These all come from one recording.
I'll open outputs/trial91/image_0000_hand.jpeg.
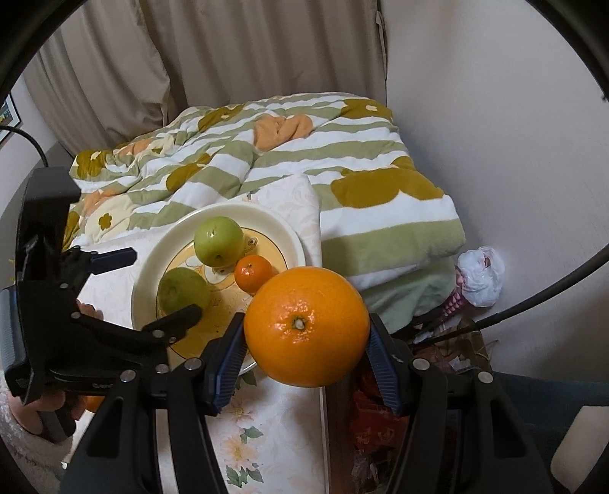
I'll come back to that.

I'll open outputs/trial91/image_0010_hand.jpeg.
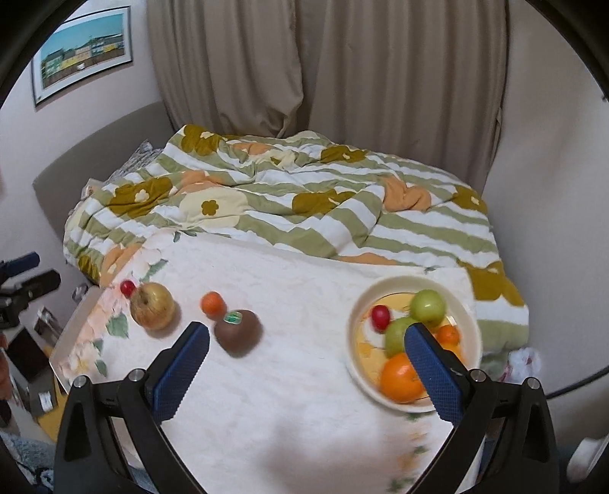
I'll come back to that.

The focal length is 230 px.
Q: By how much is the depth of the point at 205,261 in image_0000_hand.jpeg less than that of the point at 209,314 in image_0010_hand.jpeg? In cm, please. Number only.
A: 8.8
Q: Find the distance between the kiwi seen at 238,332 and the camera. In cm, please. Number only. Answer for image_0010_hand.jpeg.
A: 26.9
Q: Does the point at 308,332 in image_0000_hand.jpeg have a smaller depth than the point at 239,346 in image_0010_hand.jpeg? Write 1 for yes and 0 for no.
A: 1
